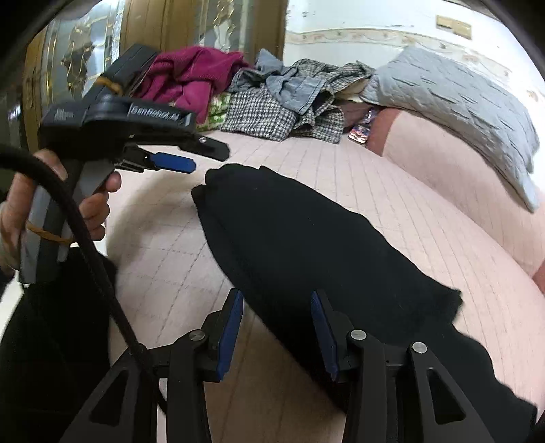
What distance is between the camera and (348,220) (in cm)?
18.6

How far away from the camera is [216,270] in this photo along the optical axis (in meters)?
0.172

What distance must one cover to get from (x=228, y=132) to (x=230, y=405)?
577 mm

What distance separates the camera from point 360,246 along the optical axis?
0.554 feet

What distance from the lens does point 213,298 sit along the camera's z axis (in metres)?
0.152

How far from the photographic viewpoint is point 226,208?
0.638 feet

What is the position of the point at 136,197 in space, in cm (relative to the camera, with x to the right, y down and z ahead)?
(-19.5, -6.1, 24.6)

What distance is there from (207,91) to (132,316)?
20.26 inches

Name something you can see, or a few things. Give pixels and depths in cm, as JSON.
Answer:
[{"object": "maroon garment", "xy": [191, 78], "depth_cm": 38.5}]

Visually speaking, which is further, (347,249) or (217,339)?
(347,249)

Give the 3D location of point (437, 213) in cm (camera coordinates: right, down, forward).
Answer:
(31.7, -5.2, 31.1)

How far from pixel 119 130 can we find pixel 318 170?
12.96 inches

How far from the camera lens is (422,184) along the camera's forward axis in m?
0.422

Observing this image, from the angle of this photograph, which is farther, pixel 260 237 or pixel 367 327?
pixel 260 237

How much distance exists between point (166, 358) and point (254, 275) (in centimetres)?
9.7

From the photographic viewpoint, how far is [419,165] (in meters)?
0.461

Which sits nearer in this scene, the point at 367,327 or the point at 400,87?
the point at 367,327

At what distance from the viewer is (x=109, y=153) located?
0.357 feet
